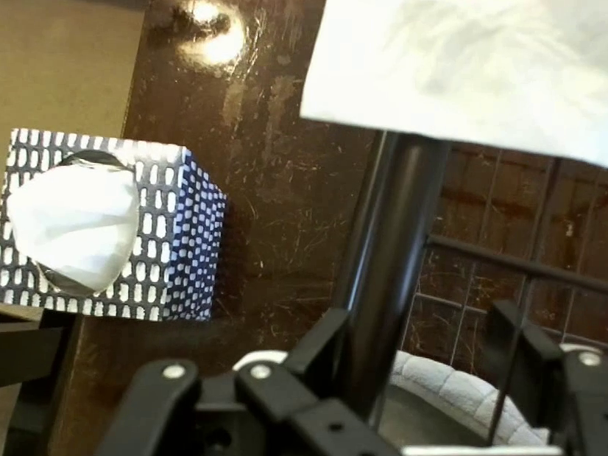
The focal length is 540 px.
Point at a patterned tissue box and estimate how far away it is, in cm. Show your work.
Position in the image: (160, 289)
Endpoints: (96, 315), (120, 139)
Apparent size = sqrt((120 - 96)**2 + (315 - 139)**2) = 178 px
Physical size ~ 11.0 cm
Distance from the camera = focal length * physical size / apparent size = 540 * 11.0 / 178 = 33.4 cm
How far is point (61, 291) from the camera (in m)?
0.33
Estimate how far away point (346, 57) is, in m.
0.14
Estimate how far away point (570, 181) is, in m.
0.46
